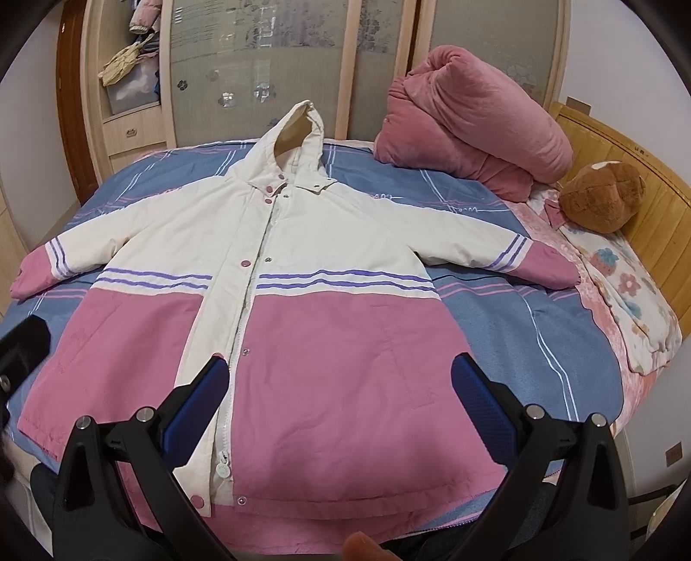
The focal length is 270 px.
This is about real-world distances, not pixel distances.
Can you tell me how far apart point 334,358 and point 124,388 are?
0.836 feet

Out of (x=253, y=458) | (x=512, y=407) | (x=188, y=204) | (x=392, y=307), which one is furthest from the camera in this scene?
(x=188, y=204)

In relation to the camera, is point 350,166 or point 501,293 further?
point 350,166

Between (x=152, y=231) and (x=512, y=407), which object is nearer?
(x=512, y=407)

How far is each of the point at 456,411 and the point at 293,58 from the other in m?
1.193

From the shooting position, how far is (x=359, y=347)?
0.982 ft

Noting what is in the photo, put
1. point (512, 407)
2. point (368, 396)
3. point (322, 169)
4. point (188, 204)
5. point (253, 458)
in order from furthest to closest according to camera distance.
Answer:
1. point (322, 169)
2. point (188, 204)
3. point (368, 396)
4. point (253, 458)
5. point (512, 407)

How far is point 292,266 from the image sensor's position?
0.387 metres

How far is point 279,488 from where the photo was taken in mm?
185

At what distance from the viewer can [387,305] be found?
1.133 feet

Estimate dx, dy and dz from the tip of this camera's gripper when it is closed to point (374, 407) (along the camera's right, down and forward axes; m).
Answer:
(0.033, 0.092, 0.122)

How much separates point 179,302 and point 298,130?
1.856 ft

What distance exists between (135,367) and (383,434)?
0.940ft

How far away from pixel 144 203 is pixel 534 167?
1116 millimetres

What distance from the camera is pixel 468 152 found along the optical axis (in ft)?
2.297

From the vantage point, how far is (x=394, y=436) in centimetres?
23.0

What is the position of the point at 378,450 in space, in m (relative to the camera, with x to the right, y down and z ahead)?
(0.036, 0.164, 0.220)

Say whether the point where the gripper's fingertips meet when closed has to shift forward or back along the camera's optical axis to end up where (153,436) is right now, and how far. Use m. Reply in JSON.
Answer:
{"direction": "back", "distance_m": 0.072}

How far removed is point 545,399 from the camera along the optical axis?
26.5cm

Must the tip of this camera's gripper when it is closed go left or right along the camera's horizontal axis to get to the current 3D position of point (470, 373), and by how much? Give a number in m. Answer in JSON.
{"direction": "right", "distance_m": 0.050}

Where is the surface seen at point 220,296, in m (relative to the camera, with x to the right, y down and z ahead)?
(-0.162, 0.019, 0.332)

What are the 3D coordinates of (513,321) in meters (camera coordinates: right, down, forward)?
(0.275, 0.063, 0.359)

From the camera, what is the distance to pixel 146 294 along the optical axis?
0.307 meters

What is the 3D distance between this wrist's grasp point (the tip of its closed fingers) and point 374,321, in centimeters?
20.2

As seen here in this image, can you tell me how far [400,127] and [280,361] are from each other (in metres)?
0.778

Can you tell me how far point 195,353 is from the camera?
0.265 metres

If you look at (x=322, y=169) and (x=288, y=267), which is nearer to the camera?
(x=288, y=267)
